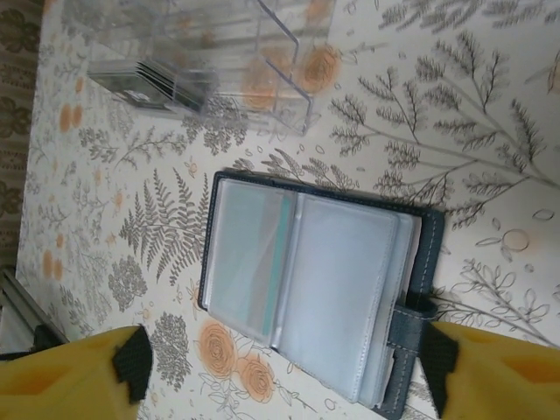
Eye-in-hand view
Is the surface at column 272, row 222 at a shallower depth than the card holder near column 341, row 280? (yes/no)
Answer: no
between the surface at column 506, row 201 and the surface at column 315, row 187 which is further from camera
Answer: surface at column 315, row 187
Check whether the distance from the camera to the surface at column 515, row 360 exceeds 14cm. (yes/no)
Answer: no
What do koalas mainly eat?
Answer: Koalas mainly eat eucalyptus leaves.
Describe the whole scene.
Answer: A dark-edged item with clear plastic sleeves lies open on a pale surface printed with ferns, branches and orange flowers. Behind it is a clear plastic organizer with some dark, flat cards at one side. Two yellow and black gripper fingers show at the bottom corners.
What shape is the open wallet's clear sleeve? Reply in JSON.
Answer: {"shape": "rectangle"}
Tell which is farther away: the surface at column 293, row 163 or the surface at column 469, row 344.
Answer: surface at column 293, row 163
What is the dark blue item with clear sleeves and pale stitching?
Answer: It looks like an open card holder or wallet with clear plastic sleeves.
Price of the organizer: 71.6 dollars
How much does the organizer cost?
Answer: The organizer costs 71.6 dollars.
